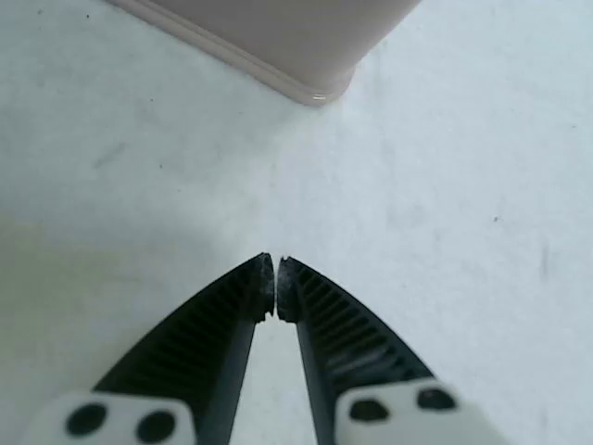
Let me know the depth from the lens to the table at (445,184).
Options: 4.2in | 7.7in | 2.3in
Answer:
7.7in
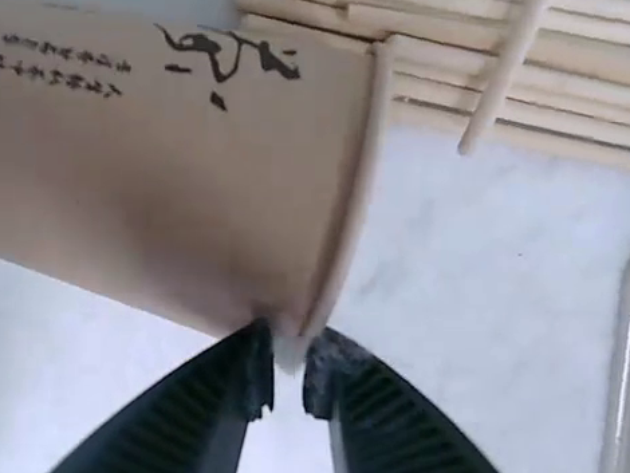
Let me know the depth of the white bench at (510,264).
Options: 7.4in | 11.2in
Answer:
7.4in
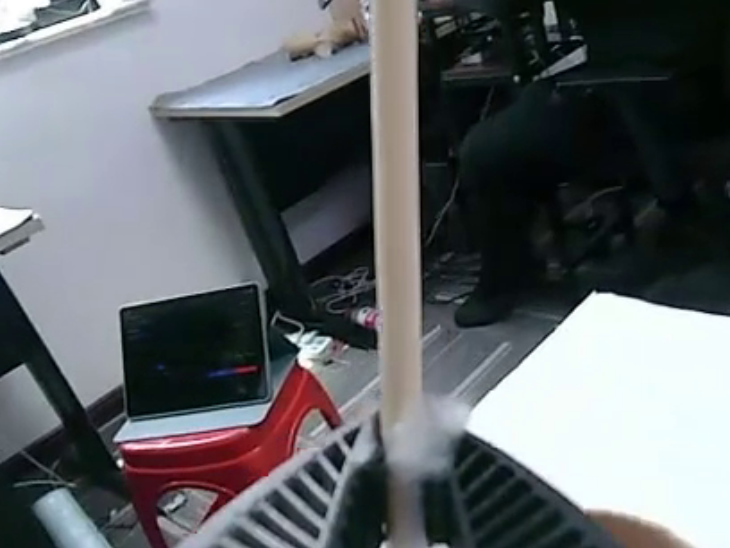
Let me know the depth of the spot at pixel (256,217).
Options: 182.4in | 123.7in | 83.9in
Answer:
83.9in
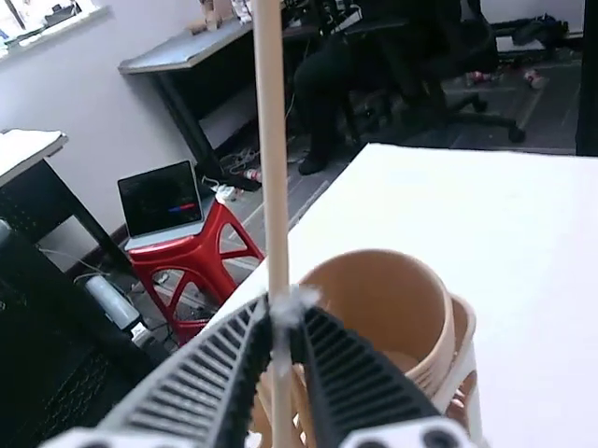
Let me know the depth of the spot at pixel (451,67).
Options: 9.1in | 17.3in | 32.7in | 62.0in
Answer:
62.0in
